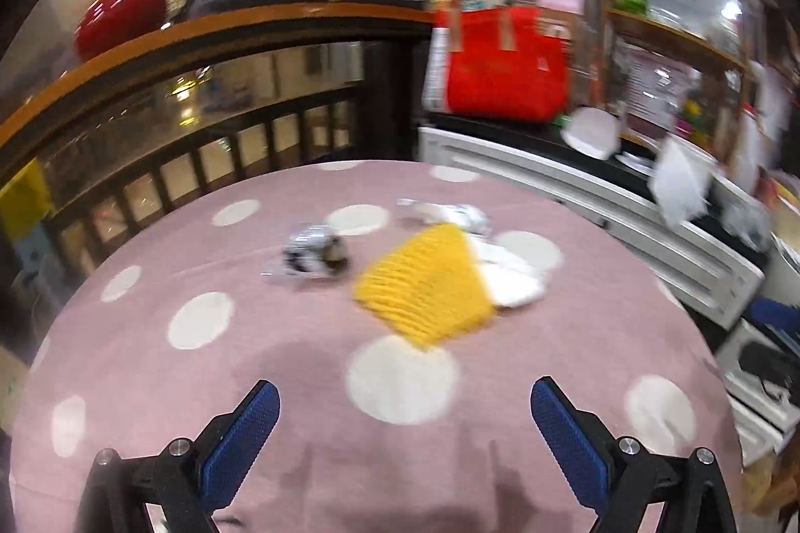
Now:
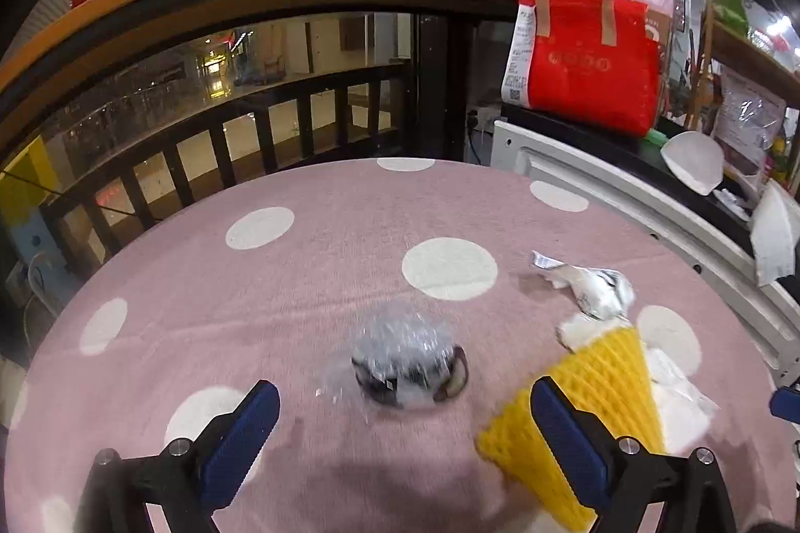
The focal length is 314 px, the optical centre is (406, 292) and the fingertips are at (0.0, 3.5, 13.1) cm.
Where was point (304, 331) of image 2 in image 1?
[263, 258]
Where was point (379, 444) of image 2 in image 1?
[300, 303]
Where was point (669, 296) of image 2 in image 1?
[538, 226]
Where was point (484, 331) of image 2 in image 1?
[371, 247]
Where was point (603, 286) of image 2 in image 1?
[452, 213]
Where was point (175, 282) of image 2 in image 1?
[176, 249]
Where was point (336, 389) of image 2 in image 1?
[278, 276]
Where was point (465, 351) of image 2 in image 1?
[351, 252]
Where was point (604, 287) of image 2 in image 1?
[453, 213]
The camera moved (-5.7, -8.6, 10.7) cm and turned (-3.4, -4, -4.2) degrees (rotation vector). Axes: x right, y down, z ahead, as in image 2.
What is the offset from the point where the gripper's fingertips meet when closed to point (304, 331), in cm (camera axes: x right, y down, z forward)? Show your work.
Match in image 1: (263, 258)
Lens distortion: too large to triangulate
Depth ≈ 19.0 cm
Right of the camera ≈ -6.4 cm
Down from the camera ≈ 2.5 cm
From the fingertips = (right, down, depth) - fingertips = (-6.4, 2.5, 19.0) - (0.0, 3.5, 13.1) = (-6.4, -1.0, 5.9) cm
Between the fingers? no
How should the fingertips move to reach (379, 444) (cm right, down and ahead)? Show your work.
Match in image 1: (300, 303)
Lens distortion: too large to triangulate
Depth ≈ 14.1 cm
Right of the camera ≈ -1.3 cm
Down from the camera ≈ 7.4 cm
From the fingertips = (right, down, depth) - fingertips = (-1.3, 7.4, 14.1) - (0.0, 3.5, 13.1) = (-1.3, 3.9, 1.0) cm
Between the fingers? no
